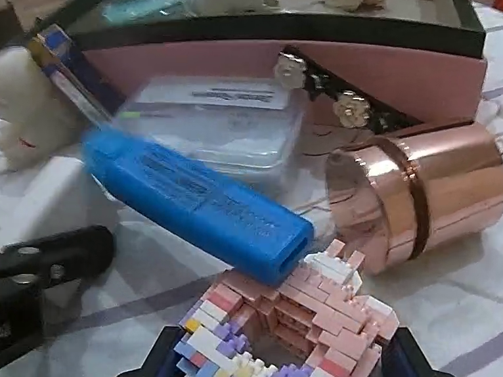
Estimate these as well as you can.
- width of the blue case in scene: 2.2 cm
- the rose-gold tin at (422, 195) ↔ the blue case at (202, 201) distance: 6.7 cm
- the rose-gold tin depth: 12.2 cm
